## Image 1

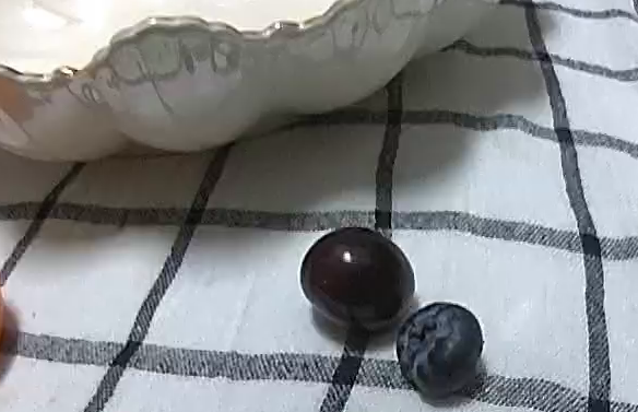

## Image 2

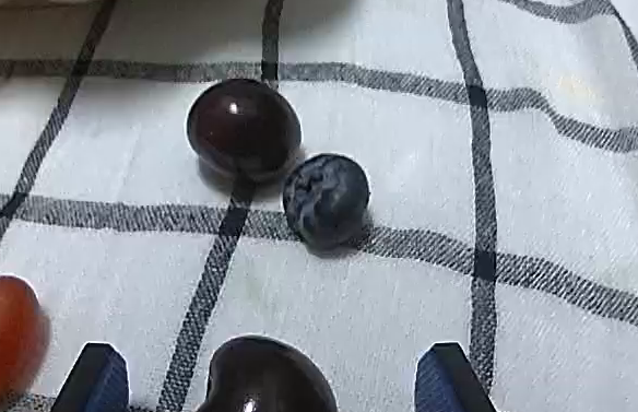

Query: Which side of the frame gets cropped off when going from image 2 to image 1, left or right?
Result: right
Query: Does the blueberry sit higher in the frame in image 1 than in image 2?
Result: no
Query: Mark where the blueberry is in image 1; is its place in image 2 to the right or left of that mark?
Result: left
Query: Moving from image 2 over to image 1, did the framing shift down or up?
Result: up
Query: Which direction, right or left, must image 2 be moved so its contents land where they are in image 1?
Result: right
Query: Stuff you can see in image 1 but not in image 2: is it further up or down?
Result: up
